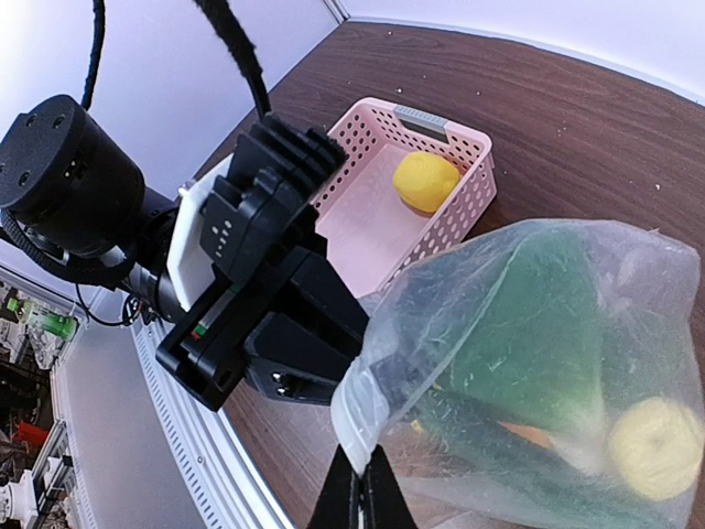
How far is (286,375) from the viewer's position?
16.6 cm

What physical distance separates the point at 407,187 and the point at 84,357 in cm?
86.0

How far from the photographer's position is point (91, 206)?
0.126m

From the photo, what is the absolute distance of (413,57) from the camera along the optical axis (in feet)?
1.918

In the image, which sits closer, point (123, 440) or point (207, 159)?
point (123, 440)

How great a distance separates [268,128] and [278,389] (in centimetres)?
12.4

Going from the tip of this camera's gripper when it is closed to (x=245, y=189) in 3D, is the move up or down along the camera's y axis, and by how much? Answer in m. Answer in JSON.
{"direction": "up", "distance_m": 0.072}

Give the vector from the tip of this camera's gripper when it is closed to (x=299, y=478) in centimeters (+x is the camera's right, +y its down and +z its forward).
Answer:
(-6.7, 18.7, 27.4)

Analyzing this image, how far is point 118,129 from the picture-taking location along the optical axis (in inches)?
26.15

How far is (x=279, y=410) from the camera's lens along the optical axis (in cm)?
41.7

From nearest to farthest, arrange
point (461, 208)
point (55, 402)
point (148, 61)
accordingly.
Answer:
point (461, 208), point (148, 61), point (55, 402)

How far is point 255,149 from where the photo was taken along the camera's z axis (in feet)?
0.271

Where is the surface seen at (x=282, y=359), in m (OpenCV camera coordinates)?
(-0.029, 0.037, 0.137)

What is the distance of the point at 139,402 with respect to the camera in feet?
1.805

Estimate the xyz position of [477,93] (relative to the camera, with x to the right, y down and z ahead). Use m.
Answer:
(0.172, -0.242, 0.481)

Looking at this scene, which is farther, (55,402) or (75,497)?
(55,402)

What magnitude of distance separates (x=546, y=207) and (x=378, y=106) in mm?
235

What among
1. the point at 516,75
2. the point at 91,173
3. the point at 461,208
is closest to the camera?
the point at 91,173

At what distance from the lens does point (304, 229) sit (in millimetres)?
178

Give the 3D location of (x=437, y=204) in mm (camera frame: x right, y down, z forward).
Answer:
(87, -62, 396)

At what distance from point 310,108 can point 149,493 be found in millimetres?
731

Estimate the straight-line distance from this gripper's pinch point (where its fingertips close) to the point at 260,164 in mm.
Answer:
81

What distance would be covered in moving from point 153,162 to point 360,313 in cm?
80.7

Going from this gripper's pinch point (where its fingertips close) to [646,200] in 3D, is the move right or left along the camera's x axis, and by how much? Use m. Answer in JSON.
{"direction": "right", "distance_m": 0.301}

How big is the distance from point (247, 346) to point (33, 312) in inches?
39.56

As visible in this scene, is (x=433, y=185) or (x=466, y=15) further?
(x=466, y=15)

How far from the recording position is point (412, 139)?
1.481 ft
